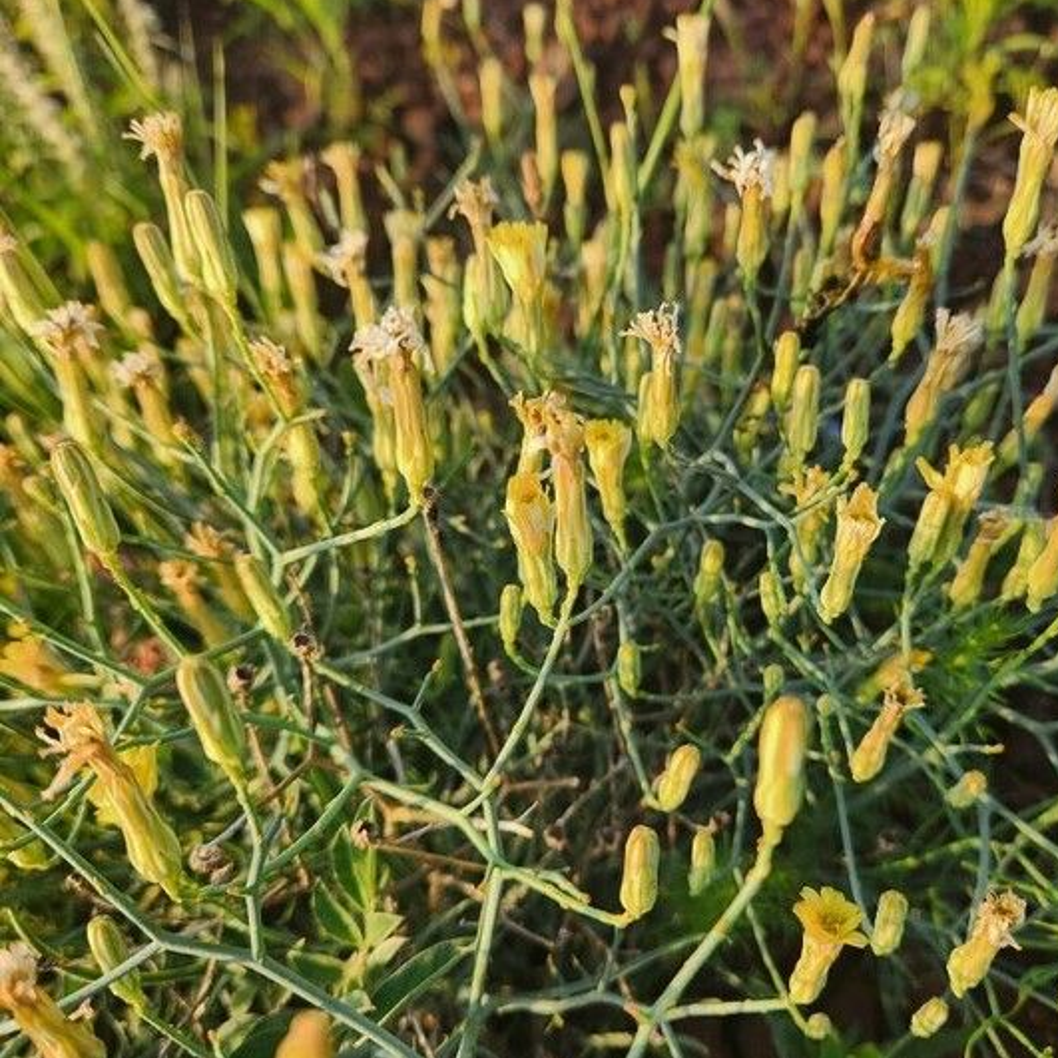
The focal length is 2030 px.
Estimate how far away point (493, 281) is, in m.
0.241
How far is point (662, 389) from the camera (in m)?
0.226
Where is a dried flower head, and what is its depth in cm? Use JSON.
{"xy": [391, 337], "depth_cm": 21.8}
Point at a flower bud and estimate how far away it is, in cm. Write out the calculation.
Pixel: (532, 540)
Endpoints: (523, 473), (544, 624)
Span in pixels = √((544 - 523)² + (624 - 473)²) = 152 px
Actual span ≈ 1.6 cm
Distance from the camera = focal length · actual span / span in pixels = 2030 · 1.6 / 152 = 21.4 cm
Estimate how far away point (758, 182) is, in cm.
24.4
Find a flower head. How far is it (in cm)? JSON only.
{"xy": [829, 917], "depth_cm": 20.4}
